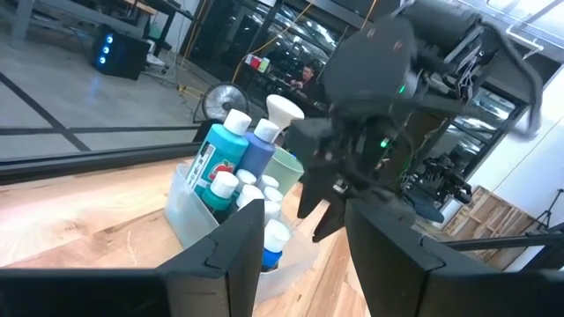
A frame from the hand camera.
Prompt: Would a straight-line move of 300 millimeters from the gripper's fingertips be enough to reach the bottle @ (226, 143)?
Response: Yes

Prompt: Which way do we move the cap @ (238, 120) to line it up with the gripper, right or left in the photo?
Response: Right

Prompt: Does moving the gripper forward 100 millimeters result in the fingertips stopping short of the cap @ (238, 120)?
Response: Yes

